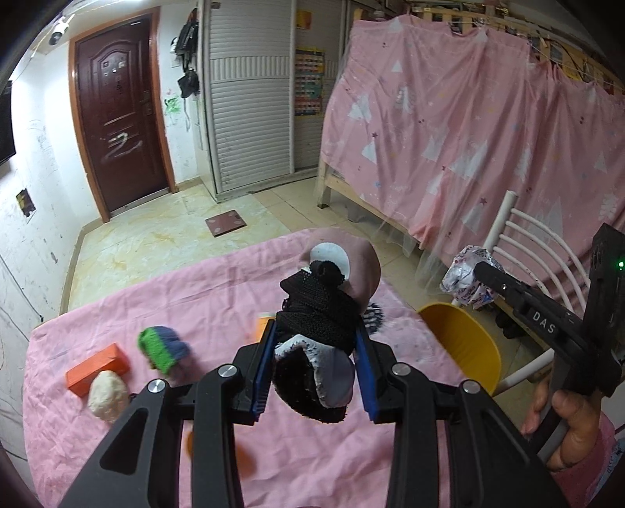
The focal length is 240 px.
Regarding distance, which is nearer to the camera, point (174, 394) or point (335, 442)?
point (174, 394)

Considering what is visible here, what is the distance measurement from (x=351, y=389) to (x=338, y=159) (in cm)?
164.1

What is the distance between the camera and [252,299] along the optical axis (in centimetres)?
26.8

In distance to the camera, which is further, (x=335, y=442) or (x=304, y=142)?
(x=304, y=142)

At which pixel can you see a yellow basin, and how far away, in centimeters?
(465, 344), 41.2 centimeters

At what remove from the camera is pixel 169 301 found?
0.834ft

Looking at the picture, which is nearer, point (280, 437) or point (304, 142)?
point (280, 437)

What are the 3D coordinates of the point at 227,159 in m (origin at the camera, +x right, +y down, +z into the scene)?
(-0.708, -0.873, 1.729)

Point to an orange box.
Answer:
(98, 367)

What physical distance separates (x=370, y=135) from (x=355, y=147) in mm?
153

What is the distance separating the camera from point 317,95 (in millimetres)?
1827

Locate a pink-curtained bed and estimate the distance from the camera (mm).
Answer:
[469,137], 838 mm

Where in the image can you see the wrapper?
(465, 278)

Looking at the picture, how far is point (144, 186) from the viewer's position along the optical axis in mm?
1915

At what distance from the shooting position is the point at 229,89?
4.446 feet

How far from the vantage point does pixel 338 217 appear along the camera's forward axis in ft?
5.955

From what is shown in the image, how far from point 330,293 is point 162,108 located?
246.4 cm

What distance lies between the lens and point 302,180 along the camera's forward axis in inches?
89.39

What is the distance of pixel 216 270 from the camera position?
0.287 m

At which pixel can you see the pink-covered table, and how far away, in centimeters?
[219, 289], 27.3 centimeters

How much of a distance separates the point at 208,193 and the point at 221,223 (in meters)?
0.619

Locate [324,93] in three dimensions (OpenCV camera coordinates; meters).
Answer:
(0.094, -1.639, 1.844)
